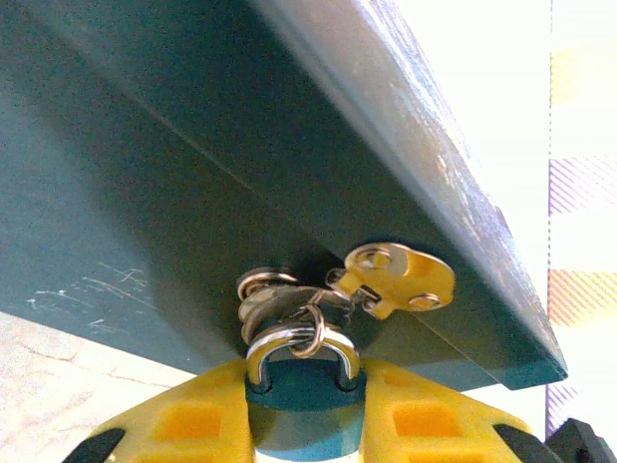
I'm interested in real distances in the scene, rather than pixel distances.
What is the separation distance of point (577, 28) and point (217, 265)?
0.77m

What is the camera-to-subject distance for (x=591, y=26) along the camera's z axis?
60.6 centimetres

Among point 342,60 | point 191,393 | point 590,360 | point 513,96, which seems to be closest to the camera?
point 342,60

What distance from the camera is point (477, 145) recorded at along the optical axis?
14.69 inches

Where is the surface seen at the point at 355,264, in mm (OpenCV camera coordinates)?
(7, 5, 60)

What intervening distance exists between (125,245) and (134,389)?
3.69 inches

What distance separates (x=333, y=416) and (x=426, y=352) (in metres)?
0.03

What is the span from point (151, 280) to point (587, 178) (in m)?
0.69

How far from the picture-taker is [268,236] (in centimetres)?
6.9

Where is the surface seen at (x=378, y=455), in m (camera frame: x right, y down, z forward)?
(0.011, 0.035, 0.060)

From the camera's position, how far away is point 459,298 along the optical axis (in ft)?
0.23

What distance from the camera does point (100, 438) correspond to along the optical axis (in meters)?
0.06

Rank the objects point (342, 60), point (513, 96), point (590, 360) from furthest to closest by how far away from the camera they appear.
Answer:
1. point (590, 360)
2. point (513, 96)
3. point (342, 60)

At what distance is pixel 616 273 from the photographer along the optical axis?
0.56 metres

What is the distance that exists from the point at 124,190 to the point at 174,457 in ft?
0.14

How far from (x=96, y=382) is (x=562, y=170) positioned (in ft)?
2.29

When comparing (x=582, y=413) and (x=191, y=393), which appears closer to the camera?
(x=191, y=393)

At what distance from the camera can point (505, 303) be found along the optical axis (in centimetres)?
7.2

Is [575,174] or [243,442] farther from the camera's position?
[575,174]

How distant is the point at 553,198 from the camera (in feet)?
2.05

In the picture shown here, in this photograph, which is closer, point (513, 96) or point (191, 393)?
point (191, 393)

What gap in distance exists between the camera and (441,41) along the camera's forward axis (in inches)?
12.63

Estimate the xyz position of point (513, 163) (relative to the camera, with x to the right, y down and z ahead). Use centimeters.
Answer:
(23.7, -7.9, 45.3)
